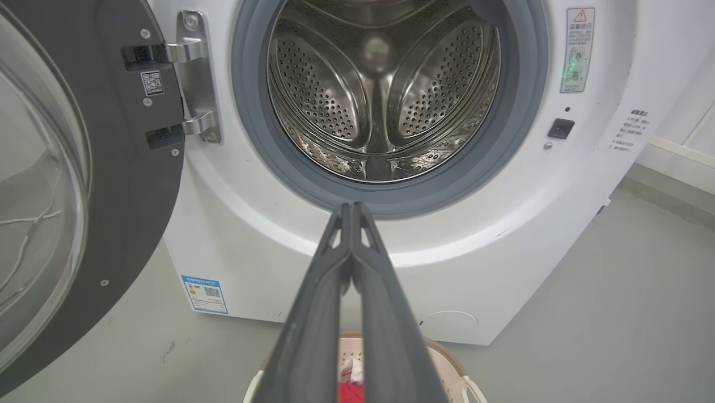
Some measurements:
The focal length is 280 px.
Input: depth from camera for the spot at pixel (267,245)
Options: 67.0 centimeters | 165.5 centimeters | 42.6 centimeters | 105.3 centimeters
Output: 42.6 centimeters
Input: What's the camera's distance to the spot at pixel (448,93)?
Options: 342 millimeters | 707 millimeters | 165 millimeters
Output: 707 millimeters
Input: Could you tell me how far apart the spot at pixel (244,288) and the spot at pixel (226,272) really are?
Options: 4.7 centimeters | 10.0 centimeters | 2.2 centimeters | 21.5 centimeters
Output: 4.7 centimeters
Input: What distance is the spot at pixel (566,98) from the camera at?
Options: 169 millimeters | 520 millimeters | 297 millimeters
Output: 297 millimeters
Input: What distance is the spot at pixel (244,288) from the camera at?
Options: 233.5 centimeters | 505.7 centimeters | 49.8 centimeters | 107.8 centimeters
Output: 49.8 centimeters
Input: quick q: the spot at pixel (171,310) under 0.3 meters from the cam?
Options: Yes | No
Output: No
